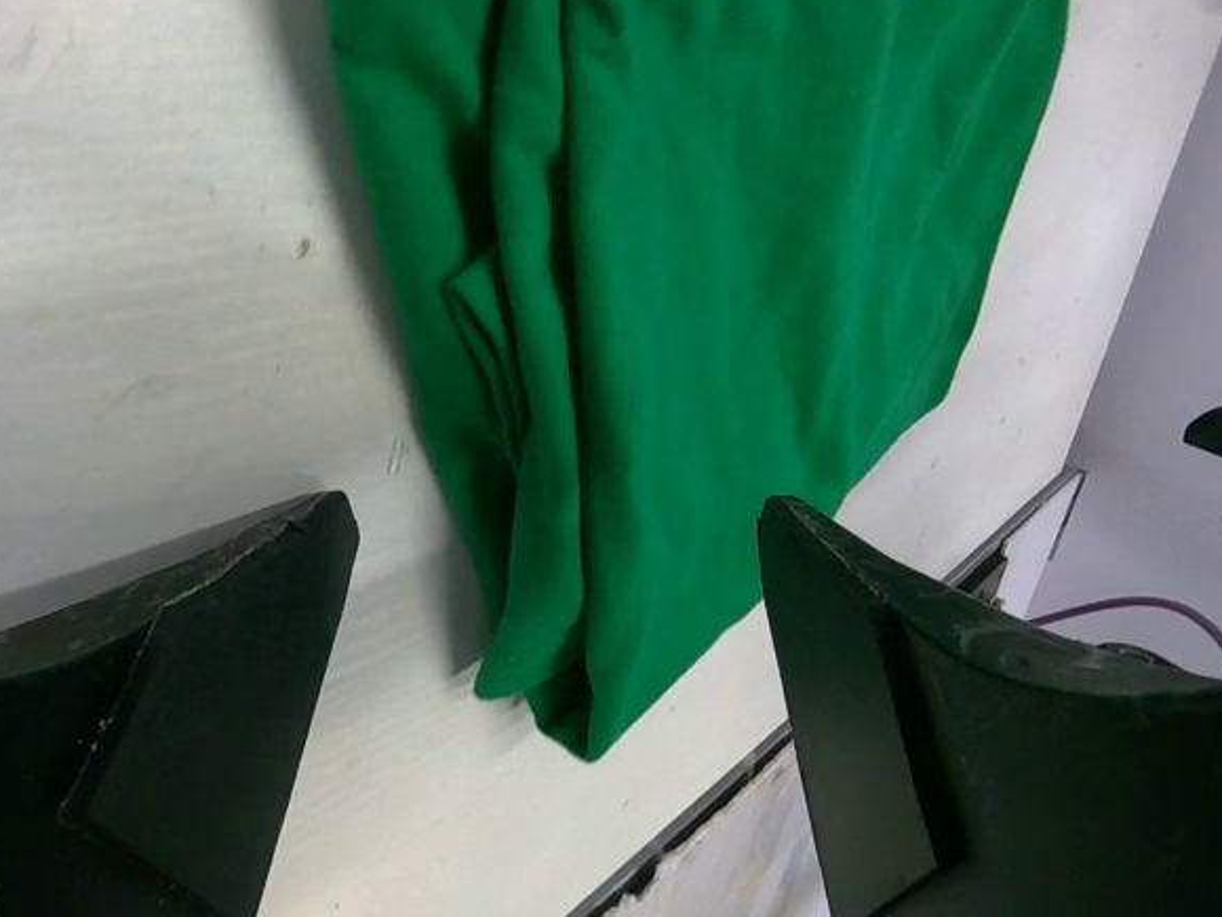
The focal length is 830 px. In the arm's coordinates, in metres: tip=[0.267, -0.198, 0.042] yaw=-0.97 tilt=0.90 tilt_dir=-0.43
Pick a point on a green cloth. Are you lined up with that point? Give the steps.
Green cloth: at (690, 152)
Going straight down, the gripper lands at: (467, 469)
Offset right in the image ≈ 0.046 m
Offset up in the image ≈ 0.057 m
Image right, in the arm's axes = (cos(yaw), sin(yaw)) = (cos(-0.97), sin(-0.97)) = (0.565, -0.825)
Image up, in the arm's axes = (-sin(yaw), cos(yaw)) = (0.825, 0.565)
Move = offset right · image right + offset up · image up = 0.046 · (0.565, -0.825) + 0.057 · (0.825, 0.565) = (0.073, -0.006) m
Target = tip + move = (0.267, -0.198) + (0.073, -0.006) = (0.340, -0.204) m
Distance to move = √(0.073² + (-0.006)²) = 0.073 m
Lined up (within 0.02 m)? 0.073 ≥ 0.02, so no
